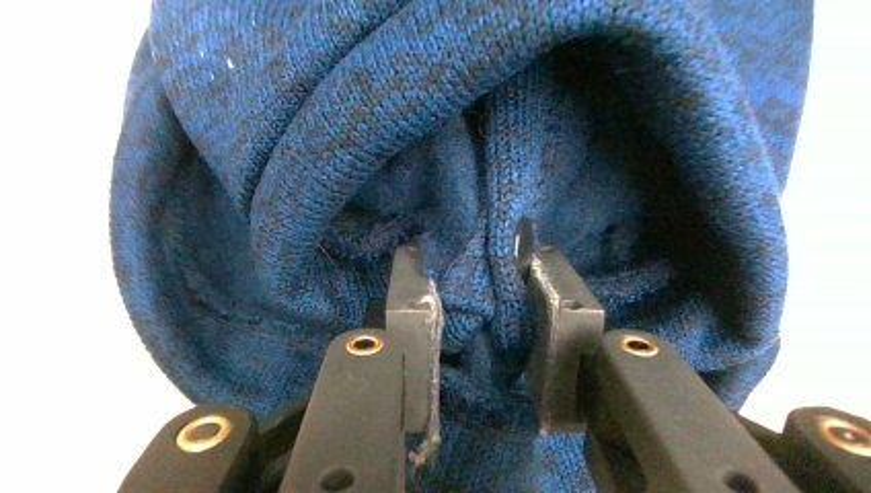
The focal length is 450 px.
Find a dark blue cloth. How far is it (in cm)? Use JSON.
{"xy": [350, 128], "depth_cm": 7.5}
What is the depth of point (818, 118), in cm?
17.1
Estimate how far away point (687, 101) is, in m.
0.072
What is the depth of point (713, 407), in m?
0.057
